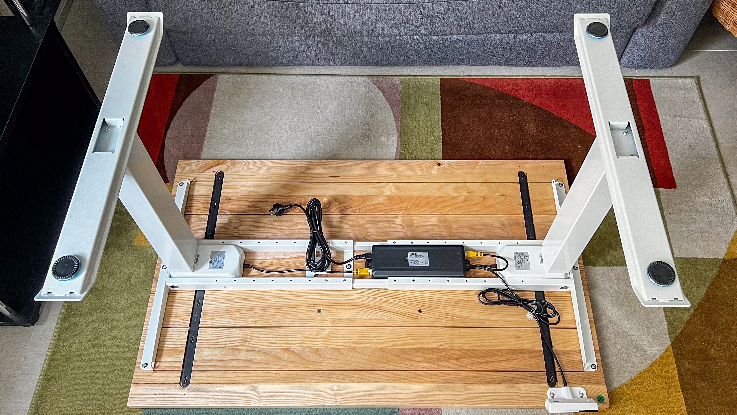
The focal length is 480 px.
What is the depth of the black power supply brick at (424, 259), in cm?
133.6
